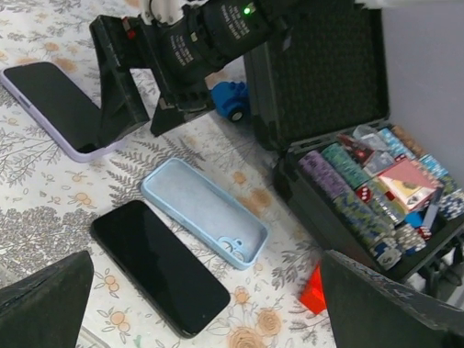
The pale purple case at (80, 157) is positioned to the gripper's left.
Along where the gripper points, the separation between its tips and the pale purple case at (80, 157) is 23 centimetres.
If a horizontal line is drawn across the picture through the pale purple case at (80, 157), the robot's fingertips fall below it.
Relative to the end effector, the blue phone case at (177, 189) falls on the left.
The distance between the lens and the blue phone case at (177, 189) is 46 centimetres.
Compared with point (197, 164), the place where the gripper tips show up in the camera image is lower.
